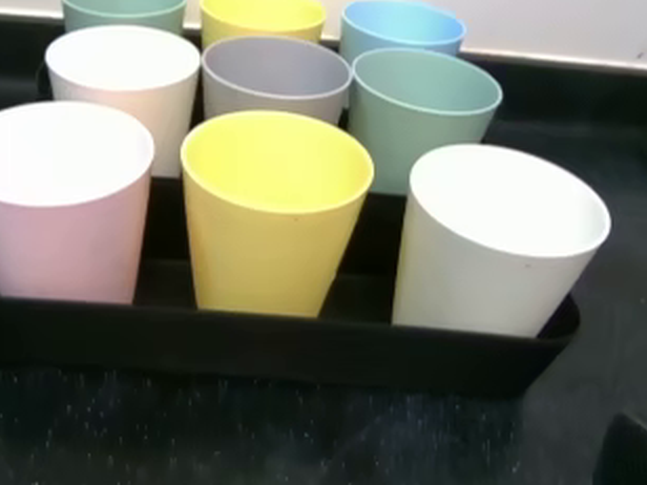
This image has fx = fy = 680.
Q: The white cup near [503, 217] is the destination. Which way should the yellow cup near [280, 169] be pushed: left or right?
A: Right.
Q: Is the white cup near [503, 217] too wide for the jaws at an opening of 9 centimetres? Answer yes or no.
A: No.
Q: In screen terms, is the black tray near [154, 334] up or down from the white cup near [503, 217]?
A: Down.
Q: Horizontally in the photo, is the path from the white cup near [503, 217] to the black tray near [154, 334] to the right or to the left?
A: Left.
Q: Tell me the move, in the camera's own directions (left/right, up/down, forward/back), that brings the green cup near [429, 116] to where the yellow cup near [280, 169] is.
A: Left 7.1 centimetres, down 2.6 centimetres, back 1.2 centimetres.
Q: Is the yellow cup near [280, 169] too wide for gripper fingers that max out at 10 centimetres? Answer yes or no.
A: No.
